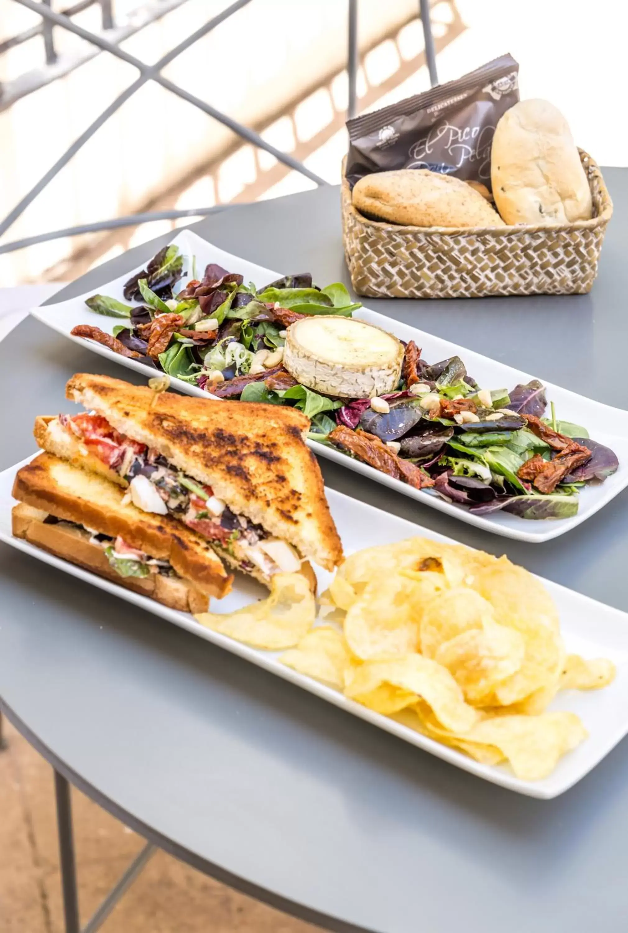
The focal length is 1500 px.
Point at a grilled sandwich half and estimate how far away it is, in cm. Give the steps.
Position in the image: (205, 469)
Endpoints: (68, 396), (337, 534)
Span in pixels = √((337 - 68)² + (534 - 396)²) = 302 px
Real span ≈ 15.3 cm
Distance from the camera = focal length · real span / span in pixels = 1500 · 15.3 / 302 = 76.0 cm
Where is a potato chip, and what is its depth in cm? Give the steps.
Position in the image: (516, 741)
Endpoints: (421, 730), (579, 743)
Span in pixels = √((579 - 421)² + (743 - 730)²) = 159 px
Real span ≈ 6.6 cm
Distance from the camera = focal length · real span / span in pixels = 1500 · 6.6 / 159 = 62.3 cm
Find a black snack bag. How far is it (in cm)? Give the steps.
Position in the image: (438, 126)
Endpoints: (346, 169), (518, 92)
Span in pixels = √((518 - 346)² + (169 - 92)²) = 188 px
Real span ≈ 12.9 cm
Distance from the camera = focal length · real span / span in pixels = 1500 · 12.9 / 188 = 102.9 cm
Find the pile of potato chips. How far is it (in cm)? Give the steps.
Position in the image: (434, 647)
Endpoints: (199, 616), (607, 683)
Span in pixels = √((607 - 199)² + (683 - 616)²) = 413 px
Real span ≈ 18.0 cm
Distance from the camera = focal length · real span / span in pixels = 1500 · 18.0 / 413 = 65.4 cm
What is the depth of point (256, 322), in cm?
91.3
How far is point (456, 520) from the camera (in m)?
0.789
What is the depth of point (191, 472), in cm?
75.2
